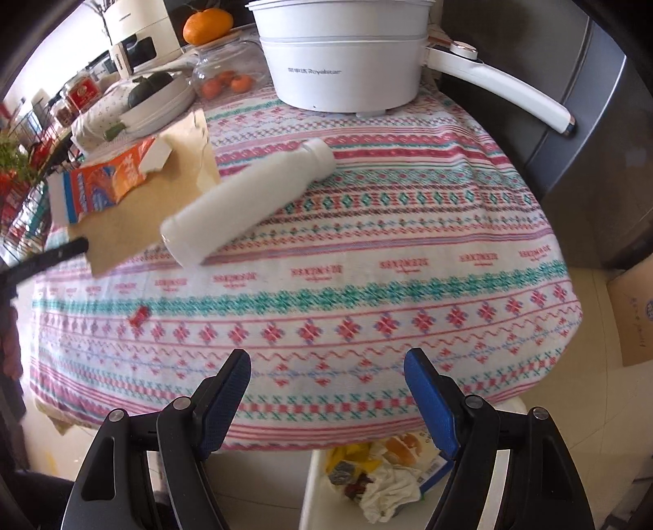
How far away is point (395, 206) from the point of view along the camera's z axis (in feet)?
0.704

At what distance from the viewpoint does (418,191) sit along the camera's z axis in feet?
0.717

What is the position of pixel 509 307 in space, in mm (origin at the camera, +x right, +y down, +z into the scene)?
(152, 19, 172)

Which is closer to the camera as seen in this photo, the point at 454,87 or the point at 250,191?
the point at 250,191

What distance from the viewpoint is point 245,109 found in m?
0.291

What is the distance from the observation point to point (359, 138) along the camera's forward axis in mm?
249

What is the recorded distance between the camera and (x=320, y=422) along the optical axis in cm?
15.9

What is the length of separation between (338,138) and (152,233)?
22.0 cm

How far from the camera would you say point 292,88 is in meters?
0.234

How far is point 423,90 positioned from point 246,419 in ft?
1.542

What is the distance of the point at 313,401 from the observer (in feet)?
0.540

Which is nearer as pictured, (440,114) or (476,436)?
(476,436)

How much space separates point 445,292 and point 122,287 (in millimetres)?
316

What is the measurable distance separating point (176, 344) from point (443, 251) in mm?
241

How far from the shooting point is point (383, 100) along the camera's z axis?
237mm

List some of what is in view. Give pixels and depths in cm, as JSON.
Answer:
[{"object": "white plastic bottle", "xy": [249, 200], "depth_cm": 19.3}, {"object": "white trash bin", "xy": [314, 489], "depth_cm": 17.4}]

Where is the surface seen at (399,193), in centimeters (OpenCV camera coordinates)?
(6.7, -8.6, 22.0)

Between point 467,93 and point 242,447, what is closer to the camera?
point 242,447
